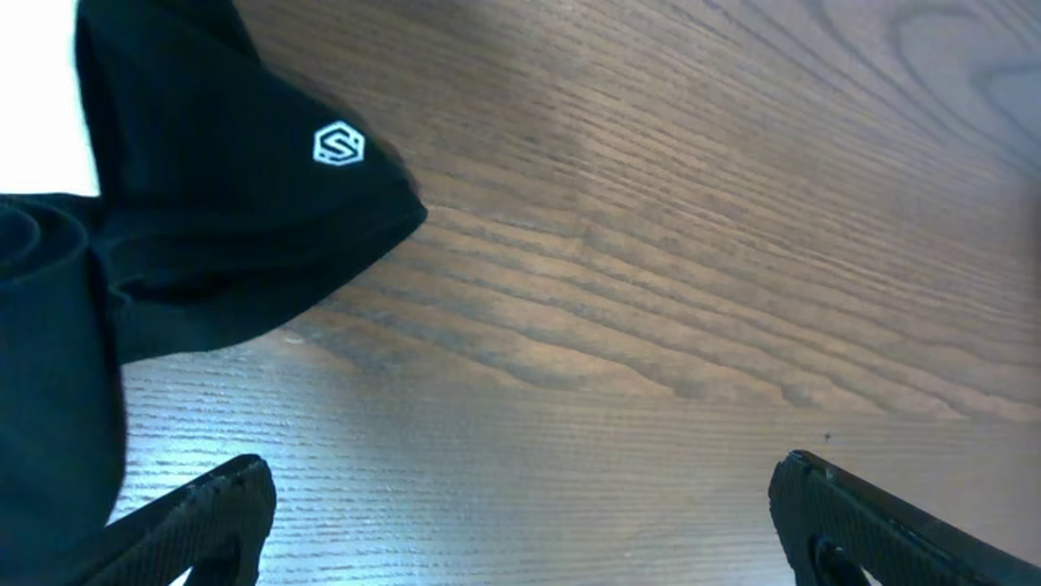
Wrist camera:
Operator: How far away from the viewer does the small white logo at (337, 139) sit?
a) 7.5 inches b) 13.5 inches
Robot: a)
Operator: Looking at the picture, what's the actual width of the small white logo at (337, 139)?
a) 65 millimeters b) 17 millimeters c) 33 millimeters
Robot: b)
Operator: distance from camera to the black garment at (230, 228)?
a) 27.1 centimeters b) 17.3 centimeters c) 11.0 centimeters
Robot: b)
